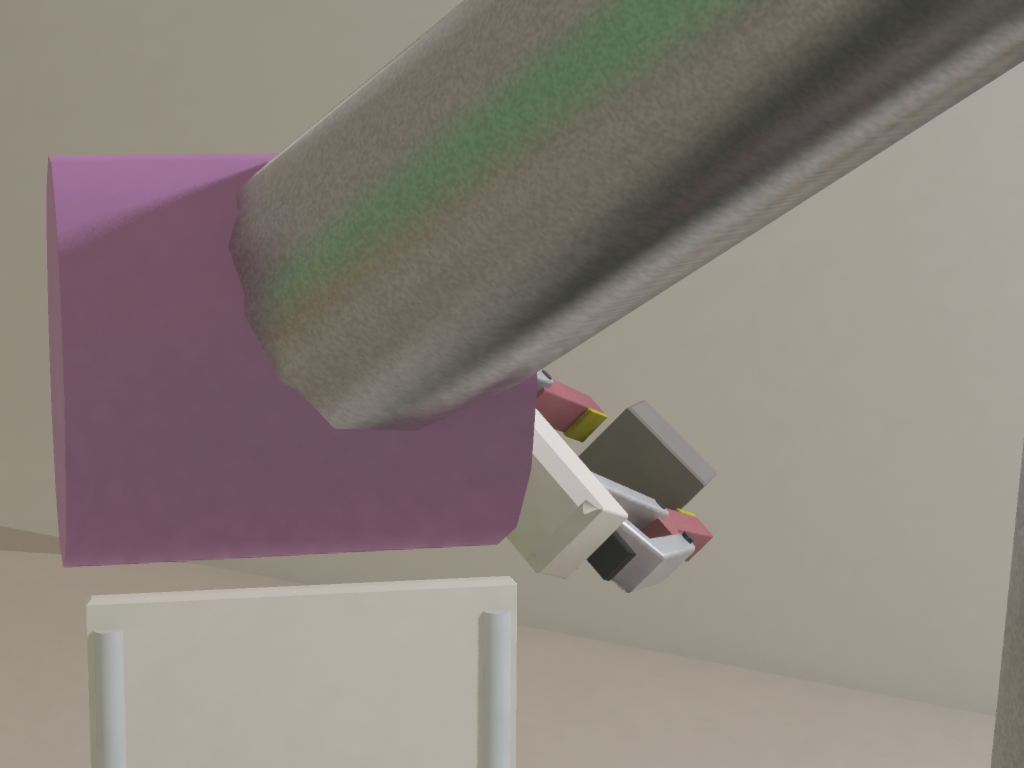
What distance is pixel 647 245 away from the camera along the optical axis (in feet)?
1.533

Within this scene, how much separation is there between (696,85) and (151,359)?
15.3 centimetres

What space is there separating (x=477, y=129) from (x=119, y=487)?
0.127 m

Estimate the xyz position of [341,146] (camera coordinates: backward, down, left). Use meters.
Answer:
(-0.497, -0.053, 0.038)

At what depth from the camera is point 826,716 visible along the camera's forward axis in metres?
4.431

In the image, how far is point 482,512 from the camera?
0.551 meters

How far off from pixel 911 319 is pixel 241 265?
3993mm

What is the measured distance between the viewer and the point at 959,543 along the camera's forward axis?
4.428m

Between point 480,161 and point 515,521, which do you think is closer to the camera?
point 480,161

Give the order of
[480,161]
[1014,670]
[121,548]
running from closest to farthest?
[1014,670], [480,161], [121,548]

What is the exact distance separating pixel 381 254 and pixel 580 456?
0.309 m

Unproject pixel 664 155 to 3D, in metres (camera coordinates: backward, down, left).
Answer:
(-0.446, -0.046, -0.031)

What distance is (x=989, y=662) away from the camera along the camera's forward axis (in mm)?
4429

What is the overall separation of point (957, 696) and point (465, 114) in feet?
13.685

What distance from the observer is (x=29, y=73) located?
5.655 m

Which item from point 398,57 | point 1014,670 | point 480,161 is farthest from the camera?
point 398,57

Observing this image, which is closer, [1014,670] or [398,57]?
[1014,670]

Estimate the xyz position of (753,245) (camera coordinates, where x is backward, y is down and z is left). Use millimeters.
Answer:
(-4587, -287, -500)

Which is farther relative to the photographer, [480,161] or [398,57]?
[398,57]

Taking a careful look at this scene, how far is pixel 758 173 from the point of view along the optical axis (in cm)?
44.7

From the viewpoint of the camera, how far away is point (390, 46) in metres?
5.022

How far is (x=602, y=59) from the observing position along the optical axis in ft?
1.447

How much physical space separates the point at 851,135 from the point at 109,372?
181 mm
